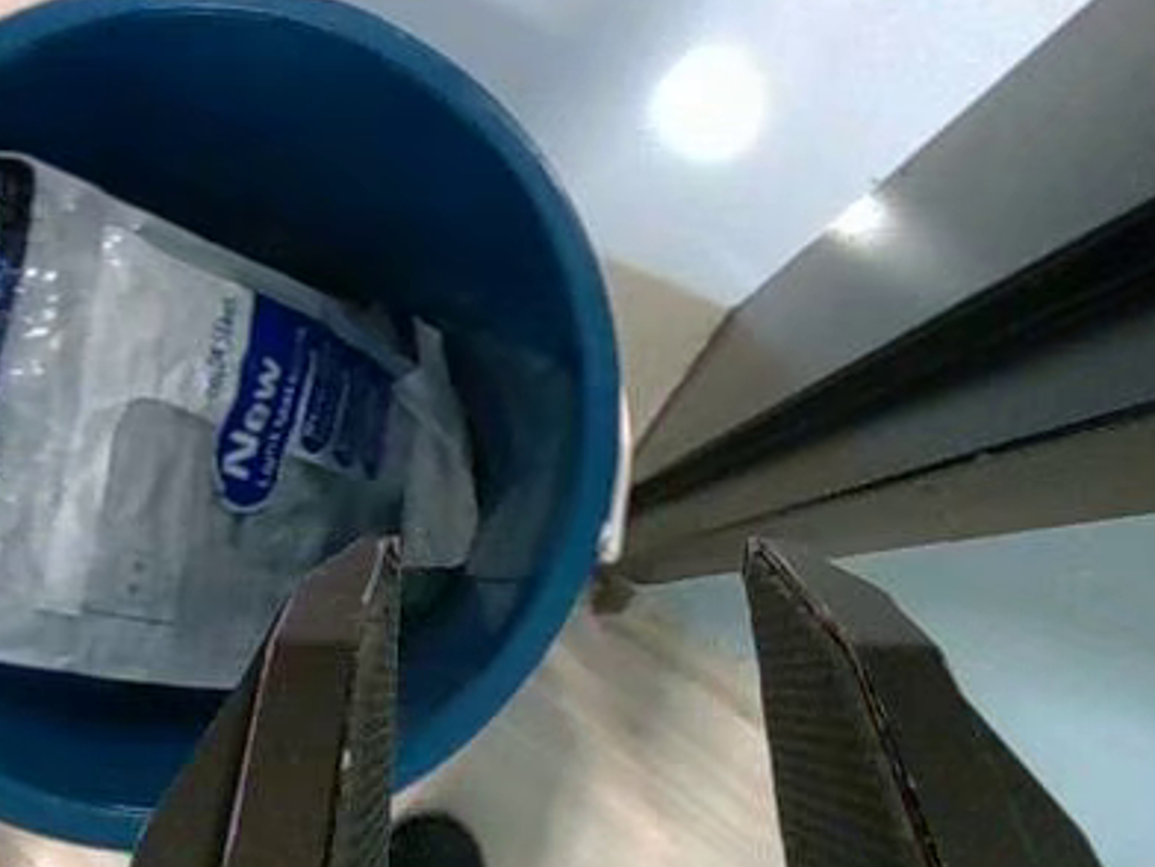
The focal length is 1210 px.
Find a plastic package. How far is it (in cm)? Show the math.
Pixel: (113, 432)
Endpoints: (111, 678), (205, 243)
Span in pixels = sqrt((205 - 111)**2 + (678 - 243)**2) = 445 px
Actual span ~ 18.1 cm
Depth = focal length * actual span / span in pixels = 1210 * 18.1 / 445 = 49.2 cm
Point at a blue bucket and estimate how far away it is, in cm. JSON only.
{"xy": [263, 66], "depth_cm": 45.8}
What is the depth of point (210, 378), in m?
0.509
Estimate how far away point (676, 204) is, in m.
0.737
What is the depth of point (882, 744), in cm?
8.0
